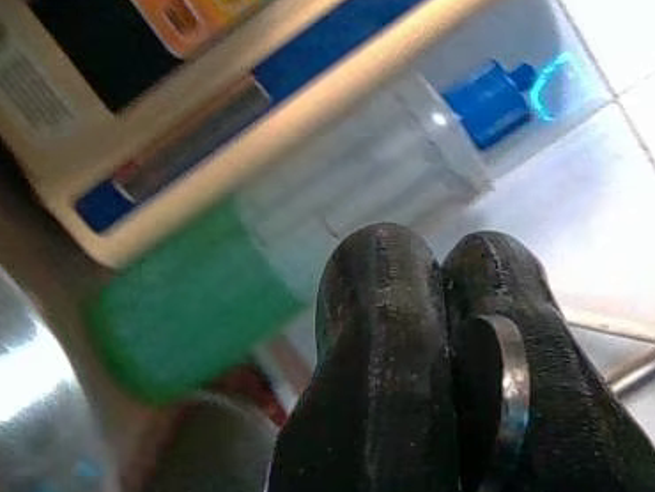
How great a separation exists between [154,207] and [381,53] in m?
0.107

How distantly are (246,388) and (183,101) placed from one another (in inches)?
7.78

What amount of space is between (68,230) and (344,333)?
9.49 inches

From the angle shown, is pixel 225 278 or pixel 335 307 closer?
pixel 335 307

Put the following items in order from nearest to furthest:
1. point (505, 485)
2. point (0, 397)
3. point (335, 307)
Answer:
1. point (505, 485)
2. point (335, 307)
3. point (0, 397)

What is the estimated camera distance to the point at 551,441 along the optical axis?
6.1 cm

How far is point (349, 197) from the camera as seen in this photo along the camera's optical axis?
0.893ft

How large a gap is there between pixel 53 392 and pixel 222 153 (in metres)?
0.107

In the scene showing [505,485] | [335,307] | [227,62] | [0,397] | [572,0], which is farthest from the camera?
[572,0]

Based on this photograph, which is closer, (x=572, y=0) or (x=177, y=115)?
(x=177, y=115)

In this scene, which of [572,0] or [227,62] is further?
[572,0]

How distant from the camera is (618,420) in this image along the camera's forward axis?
2.52 inches

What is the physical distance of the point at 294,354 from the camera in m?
0.490

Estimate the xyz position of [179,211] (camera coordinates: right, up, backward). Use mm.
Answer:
(-58, 14, -287)

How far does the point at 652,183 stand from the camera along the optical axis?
462 mm

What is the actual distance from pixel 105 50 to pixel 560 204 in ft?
1.035

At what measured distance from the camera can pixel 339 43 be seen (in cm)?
26.3

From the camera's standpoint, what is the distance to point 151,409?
1.034 ft

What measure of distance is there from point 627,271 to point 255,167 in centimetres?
31.3

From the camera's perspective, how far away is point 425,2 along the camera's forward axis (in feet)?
0.842

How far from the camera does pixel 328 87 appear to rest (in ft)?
0.881

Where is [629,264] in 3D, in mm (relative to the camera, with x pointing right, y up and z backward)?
(209, -13, -479)

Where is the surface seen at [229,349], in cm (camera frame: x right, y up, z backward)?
(-4.1, -4.3, -30.4)
